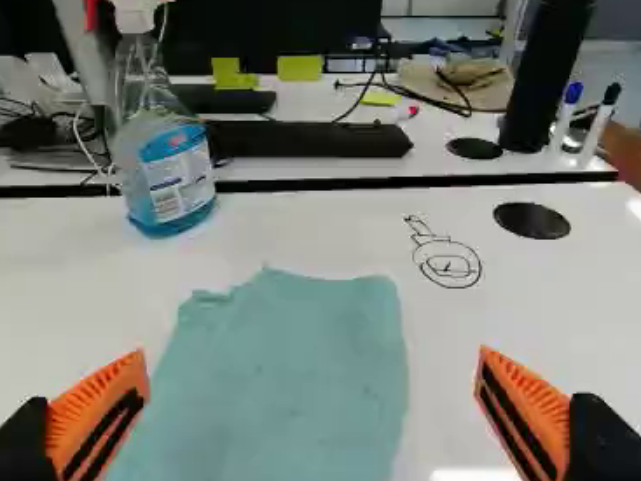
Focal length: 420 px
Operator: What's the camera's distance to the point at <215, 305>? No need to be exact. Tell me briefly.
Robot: It's roughly 39 centimetres from the lens.
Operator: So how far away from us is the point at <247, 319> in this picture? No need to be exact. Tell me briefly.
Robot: Around 37 centimetres.
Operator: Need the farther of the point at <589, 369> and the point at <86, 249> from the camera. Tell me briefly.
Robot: That would be the point at <86, 249>.
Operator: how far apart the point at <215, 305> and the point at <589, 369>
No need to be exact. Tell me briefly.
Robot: Around 33 centimetres, point to point.
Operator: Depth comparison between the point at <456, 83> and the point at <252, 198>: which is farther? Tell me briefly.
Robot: The point at <456, 83> is the more distant one.
